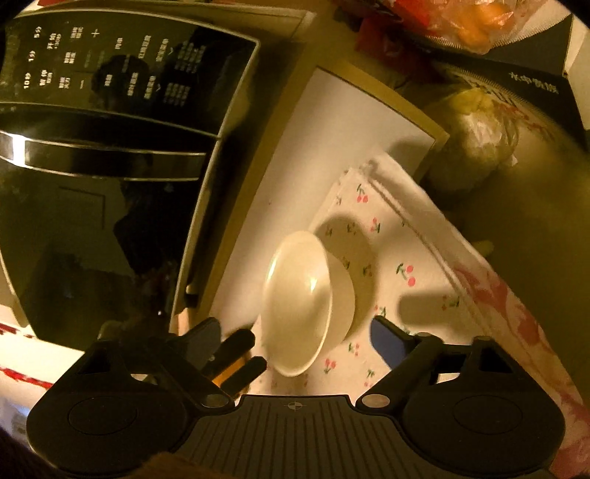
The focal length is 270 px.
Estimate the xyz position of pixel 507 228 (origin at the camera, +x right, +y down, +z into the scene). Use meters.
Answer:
(0.337, -0.041, 0.342)

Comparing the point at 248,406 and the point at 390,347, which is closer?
the point at 248,406

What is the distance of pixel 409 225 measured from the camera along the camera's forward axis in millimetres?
163

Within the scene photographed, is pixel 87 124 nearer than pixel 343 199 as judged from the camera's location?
Yes

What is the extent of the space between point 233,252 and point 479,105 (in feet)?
1.347

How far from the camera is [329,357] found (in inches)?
8.58

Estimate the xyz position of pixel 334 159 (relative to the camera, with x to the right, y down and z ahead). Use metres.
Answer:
(0.038, -0.092, 0.256)

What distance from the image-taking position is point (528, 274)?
300 millimetres

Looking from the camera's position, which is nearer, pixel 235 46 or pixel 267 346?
pixel 235 46

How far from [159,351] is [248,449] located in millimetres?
44

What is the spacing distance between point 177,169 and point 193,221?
0.170 feet

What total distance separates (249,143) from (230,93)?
8.1 centimetres

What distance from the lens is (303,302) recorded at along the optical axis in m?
0.245

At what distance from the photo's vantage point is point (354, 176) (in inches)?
8.52

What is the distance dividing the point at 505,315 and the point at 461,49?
29.5 centimetres

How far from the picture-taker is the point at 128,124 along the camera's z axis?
14.3 cm

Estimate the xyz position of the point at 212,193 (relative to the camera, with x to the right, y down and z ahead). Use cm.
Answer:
(-8.3, -6.0, 26.2)

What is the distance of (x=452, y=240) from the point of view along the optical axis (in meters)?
0.142

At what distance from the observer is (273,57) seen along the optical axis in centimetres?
18.6

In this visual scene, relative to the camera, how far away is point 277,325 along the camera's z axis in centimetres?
24.4

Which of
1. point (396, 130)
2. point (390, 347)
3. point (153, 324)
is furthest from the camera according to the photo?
point (153, 324)

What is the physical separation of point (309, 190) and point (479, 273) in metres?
0.188

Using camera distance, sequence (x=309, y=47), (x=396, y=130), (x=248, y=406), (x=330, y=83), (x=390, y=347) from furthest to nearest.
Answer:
(x=396, y=130)
(x=330, y=83)
(x=309, y=47)
(x=390, y=347)
(x=248, y=406)
